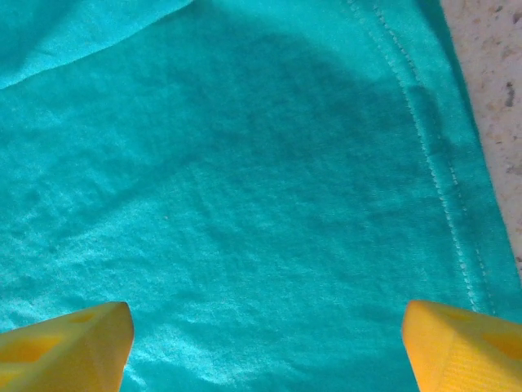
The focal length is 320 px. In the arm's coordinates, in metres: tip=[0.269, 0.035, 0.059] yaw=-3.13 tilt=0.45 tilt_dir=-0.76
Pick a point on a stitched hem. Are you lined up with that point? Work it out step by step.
Stitched hem: at (445, 205)
Where the gripper would land: (302, 262)
Error right in the image ≈ 0.052 m
Error up in the image ≈ 0.027 m
Image right, in the arm's axes = (cos(yaw), sin(yaw)) = (cos(-3.13), sin(-3.13)) = (-1.000, -0.012)
Image up, in the arm's axes = (-sin(yaw), cos(yaw)) = (0.012, -1.000)
Move = error right · image right + error up · image up = 0.052 · (-1.000, -0.012) + 0.027 · (0.012, -1.000) = (-0.052, -0.028) m
New position = tip + move = (0.269, 0.035) + (-0.052, -0.028) = (0.217, 0.007) m
Distance to move = √((-0.052)² + (-0.028)²) = 0.059 m
Lined up (within 0.02 m)? 0.059 ≥ 0.02, so no
